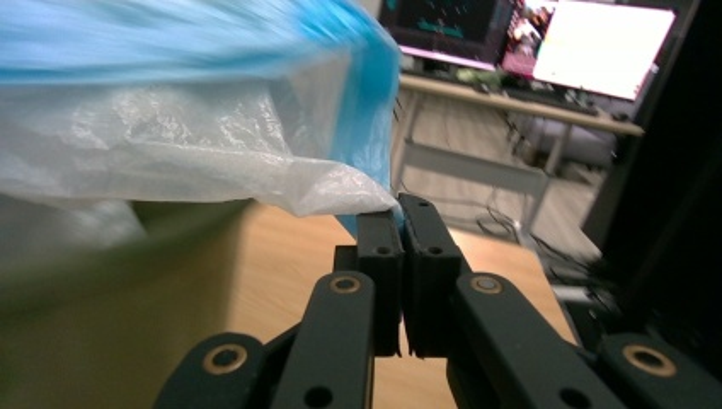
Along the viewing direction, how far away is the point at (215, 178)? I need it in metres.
Close to 0.094 m.
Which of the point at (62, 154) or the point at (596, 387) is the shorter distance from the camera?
That's the point at (596, 387).
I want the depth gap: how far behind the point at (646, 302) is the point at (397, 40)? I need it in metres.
Estimated 0.454 m.
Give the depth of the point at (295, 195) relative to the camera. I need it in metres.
It's roughly 0.102 m from the lens.
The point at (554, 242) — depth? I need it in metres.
About 2.063 m from the camera.
